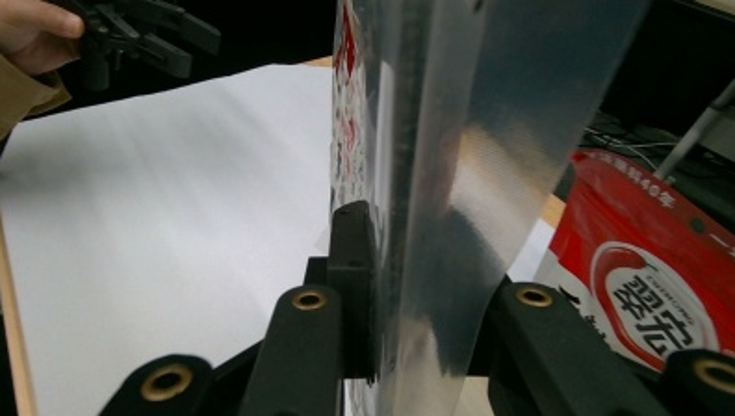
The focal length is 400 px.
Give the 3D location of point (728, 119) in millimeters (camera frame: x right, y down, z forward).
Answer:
(1173, -287, 1319)

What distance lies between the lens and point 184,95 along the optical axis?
23.03 inches

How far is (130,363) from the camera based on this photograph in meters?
0.322

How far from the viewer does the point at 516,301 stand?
0.074 m

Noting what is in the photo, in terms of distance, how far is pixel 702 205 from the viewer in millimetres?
1555

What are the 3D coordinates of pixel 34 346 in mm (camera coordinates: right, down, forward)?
(-271, 113, 323)

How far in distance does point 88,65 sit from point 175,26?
0.298ft

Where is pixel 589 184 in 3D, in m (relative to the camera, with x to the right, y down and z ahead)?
(0.139, -0.015, 0.254)

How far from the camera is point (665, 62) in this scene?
1.733 metres

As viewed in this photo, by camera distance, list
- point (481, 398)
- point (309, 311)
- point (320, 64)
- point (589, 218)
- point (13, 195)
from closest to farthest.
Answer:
point (309, 311), point (589, 218), point (481, 398), point (13, 195), point (320, 64)

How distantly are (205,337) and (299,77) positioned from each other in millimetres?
452

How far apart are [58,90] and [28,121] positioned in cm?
14.3

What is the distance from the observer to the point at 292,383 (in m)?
0.054

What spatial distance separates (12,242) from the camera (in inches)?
15.25

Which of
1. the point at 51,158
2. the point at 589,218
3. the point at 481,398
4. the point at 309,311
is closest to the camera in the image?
the point at 309,311

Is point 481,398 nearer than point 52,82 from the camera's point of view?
Yes

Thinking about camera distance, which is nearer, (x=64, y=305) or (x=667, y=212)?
(x=667, y=212)

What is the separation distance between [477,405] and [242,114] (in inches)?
18.32

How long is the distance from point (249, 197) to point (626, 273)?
0.365 metres

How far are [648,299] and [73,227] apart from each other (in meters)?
0.494

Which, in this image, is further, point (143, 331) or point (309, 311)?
point (143, 331)

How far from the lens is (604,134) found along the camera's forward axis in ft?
6.063

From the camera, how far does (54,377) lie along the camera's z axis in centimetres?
30.8
